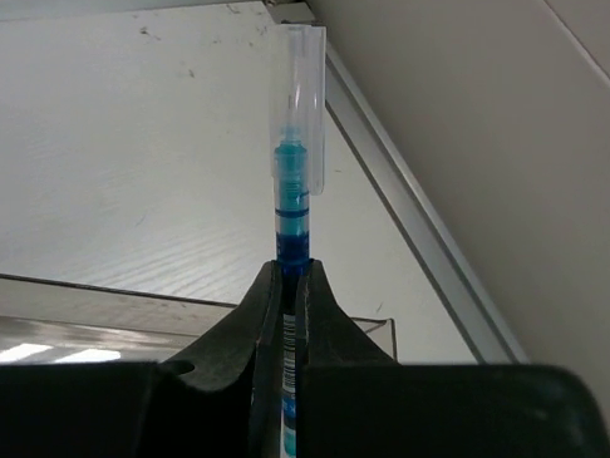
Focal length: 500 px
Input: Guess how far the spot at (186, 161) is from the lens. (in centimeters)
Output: 31.9 centimeters
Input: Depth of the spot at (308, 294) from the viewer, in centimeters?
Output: 11.3 centimeters
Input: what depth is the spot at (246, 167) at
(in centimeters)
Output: 33.6 centimeters
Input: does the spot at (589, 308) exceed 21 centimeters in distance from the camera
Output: yes
